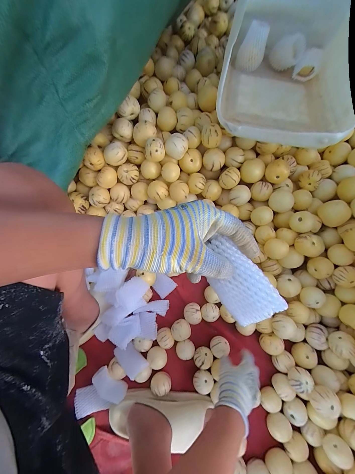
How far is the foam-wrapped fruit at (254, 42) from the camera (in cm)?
51.1
